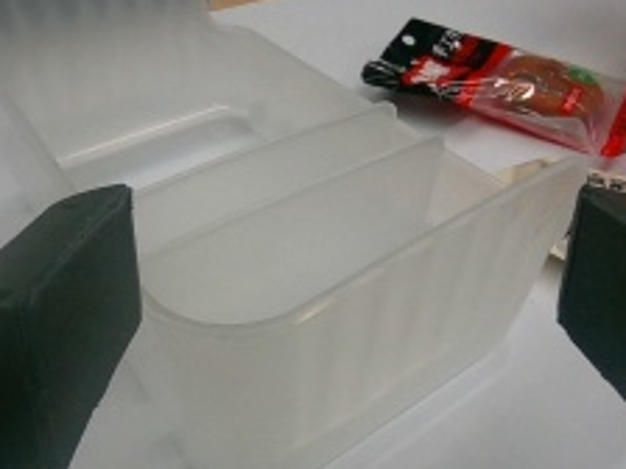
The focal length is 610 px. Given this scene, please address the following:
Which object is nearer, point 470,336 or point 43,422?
point 43,422

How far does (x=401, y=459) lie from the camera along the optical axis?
192 millimetres

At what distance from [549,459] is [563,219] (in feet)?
0.255

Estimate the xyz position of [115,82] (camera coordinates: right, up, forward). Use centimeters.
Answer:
(-10.1, 7.8, 31.0)

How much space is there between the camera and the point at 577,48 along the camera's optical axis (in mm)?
440

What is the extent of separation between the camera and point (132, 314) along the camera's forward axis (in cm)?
10.3

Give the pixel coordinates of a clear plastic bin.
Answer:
(278,266)

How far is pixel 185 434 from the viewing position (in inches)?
6.48

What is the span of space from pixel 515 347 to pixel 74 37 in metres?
0.241

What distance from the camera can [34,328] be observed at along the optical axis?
7.0 centimetres

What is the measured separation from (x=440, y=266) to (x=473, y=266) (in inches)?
0.72

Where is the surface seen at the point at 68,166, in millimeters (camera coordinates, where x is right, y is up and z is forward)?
(-126, 35, 310)

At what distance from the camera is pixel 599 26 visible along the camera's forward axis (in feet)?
1.557

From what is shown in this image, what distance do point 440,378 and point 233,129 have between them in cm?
19.6

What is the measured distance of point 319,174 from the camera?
0.769ft

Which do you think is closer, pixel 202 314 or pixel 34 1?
pixel 202 314

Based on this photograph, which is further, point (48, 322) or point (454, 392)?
point (454, 392)

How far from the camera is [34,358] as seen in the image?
0.071 metres
